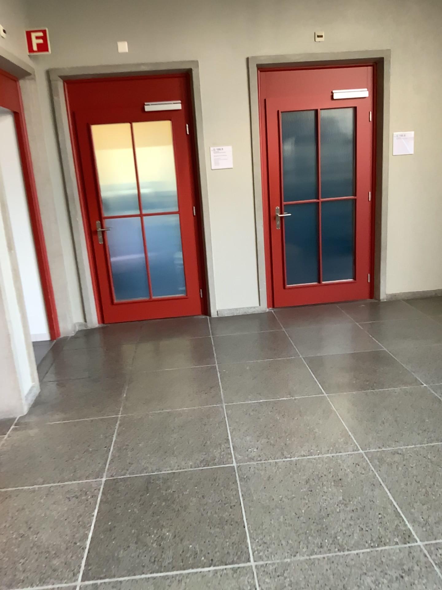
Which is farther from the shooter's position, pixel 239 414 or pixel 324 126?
pixel 324 126

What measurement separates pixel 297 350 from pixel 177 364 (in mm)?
997

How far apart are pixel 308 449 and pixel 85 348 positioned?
8.25 ft

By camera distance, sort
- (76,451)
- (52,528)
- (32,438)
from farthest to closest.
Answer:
(32,438) > (76,451) > (52,528)

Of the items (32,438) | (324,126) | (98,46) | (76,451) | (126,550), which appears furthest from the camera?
(324,126)

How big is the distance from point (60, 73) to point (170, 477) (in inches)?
148

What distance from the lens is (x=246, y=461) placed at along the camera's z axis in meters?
2.63

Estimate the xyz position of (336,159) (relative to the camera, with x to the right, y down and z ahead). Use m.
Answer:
(1.14, -1.34, 4.93)

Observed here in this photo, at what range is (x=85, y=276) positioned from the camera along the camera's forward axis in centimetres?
499

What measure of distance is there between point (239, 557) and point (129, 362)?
90.9 inches

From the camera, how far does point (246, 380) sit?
360 cm

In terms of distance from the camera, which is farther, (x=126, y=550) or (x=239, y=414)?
(x=239, y=414)

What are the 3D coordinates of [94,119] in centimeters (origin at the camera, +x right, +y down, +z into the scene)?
(-121, -164, 468)

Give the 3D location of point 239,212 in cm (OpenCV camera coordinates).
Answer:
(18, -81, 493)

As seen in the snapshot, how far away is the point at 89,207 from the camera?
486 centimetres

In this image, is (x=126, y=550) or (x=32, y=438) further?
(x=32, y=438)

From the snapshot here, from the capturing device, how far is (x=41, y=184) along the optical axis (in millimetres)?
4555

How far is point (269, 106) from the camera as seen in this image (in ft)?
15.7

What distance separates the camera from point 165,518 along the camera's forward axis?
2.25m

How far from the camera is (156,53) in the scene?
4512mm

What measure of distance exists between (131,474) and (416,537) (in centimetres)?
139

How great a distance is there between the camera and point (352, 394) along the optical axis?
3297mm

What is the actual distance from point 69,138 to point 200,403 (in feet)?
9.55
